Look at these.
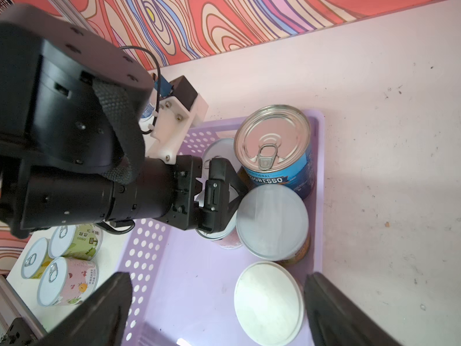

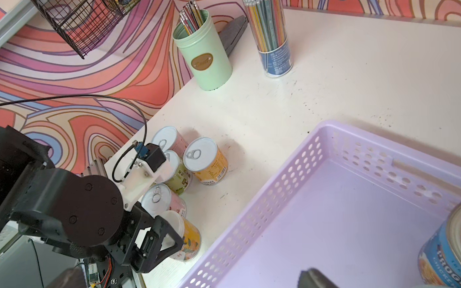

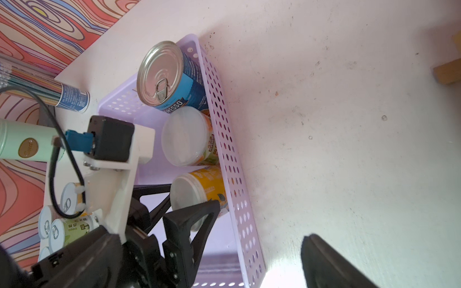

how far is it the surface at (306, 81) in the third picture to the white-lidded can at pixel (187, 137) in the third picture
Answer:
0.183 metres.
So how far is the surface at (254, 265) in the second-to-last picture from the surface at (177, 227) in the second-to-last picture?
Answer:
0.134 metres.
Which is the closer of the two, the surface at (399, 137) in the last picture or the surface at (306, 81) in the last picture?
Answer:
The surface at (399, 137) in the last picture.
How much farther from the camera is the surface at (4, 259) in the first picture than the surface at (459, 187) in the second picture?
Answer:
0.239 metres.
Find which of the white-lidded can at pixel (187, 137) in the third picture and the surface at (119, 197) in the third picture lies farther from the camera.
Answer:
The white-lidded can at pixel (187, 137) in the third picture.
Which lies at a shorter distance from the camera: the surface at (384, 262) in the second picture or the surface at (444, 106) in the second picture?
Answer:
The surface at (384, 262) in the second picture.
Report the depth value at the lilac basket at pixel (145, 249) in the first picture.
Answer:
0.304 metres.
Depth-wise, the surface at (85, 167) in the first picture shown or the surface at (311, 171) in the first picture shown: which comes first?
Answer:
The surface at (85, 167) in the first picture shown.
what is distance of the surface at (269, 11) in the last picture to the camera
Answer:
0.314 metres.
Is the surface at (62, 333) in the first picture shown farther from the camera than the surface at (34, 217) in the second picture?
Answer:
No.
